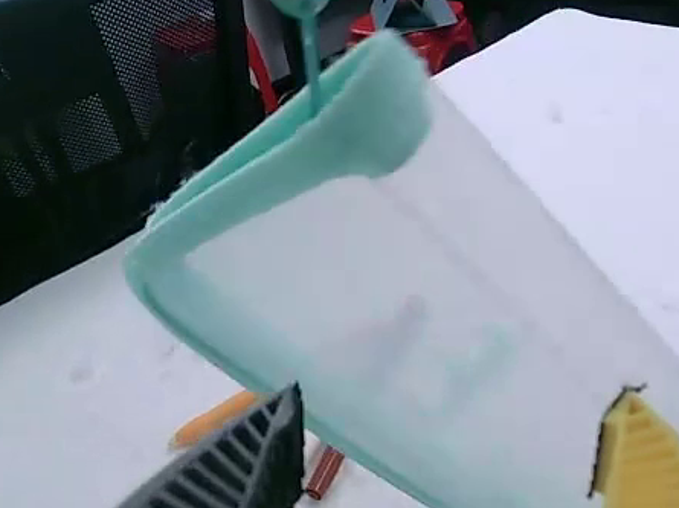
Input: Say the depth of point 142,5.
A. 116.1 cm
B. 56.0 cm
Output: B
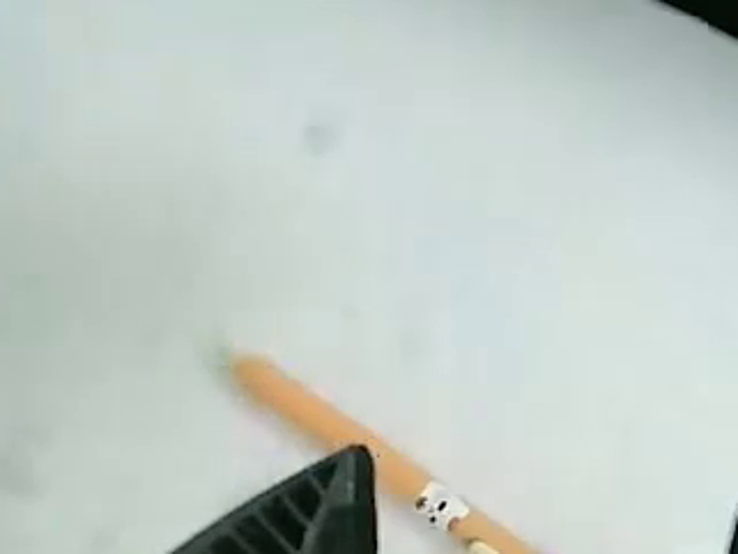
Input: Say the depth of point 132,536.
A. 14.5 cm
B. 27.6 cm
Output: B
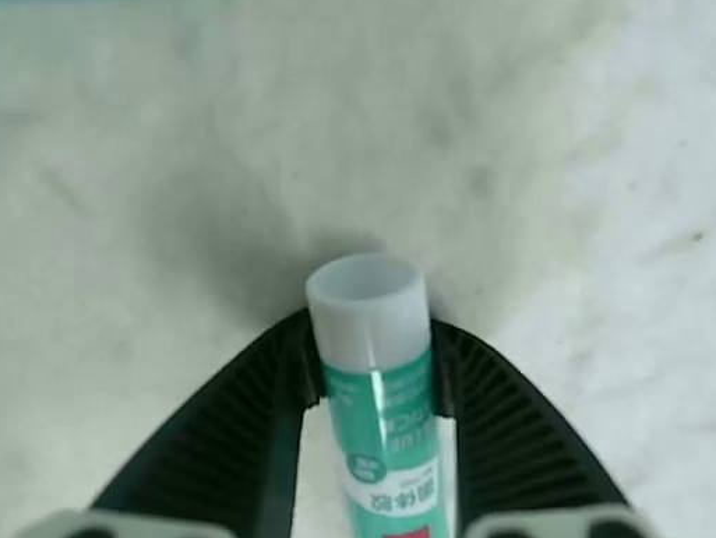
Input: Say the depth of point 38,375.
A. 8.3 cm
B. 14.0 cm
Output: B
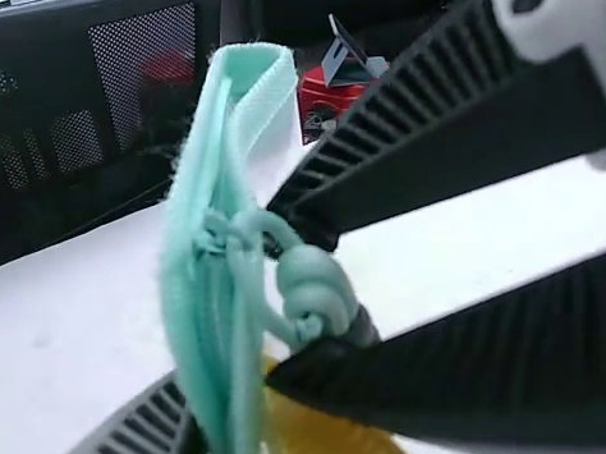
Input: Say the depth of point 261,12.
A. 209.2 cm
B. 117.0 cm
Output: A
